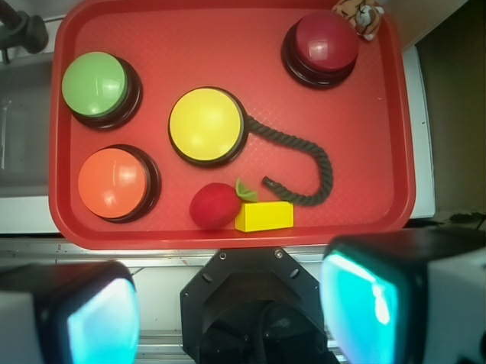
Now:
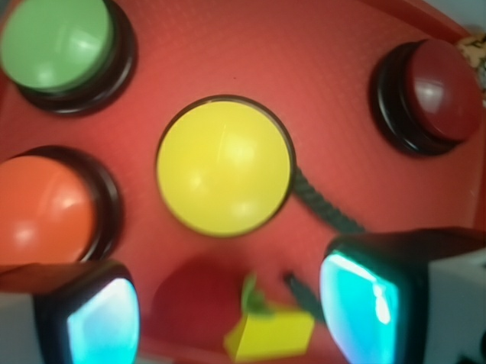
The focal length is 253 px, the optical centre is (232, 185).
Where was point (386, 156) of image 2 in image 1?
[305, 95]
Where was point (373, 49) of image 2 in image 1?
[278, 34]
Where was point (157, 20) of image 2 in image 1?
[146, 60]
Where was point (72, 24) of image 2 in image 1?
[104, 76]
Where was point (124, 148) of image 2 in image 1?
[150, 137]
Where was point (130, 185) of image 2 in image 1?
[159, 157]
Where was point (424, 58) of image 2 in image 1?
[303, 29]
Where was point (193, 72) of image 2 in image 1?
[175, 83]
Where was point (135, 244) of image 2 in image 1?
[171, 189]
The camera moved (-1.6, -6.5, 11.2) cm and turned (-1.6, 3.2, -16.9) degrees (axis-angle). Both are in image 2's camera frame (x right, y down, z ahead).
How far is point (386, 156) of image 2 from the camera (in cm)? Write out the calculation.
In image 1: (305, 95)
Lens distortion: small
With the camera's turn undone = (305, 95) rotated by (1.6, -3.2, 16.9) degrees = (314, 112)
Disparity in x = 314 - 386 = -72 px
Pixels from centre = 314 - 232 = 82 px
Depth = (focal length * move right - pixels from centre * move ahead) / disparity = (253 * (-1.6) - 82 * 11.2) / (-72) = (-404.8 - 918.4) / (-72) = -1323.2 / (-72) = 18.4 cm
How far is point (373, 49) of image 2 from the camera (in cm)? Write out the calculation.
In image 1: (278, 34)
Lens distortion: too large to triangulate
Depth ~ 18.2 cm
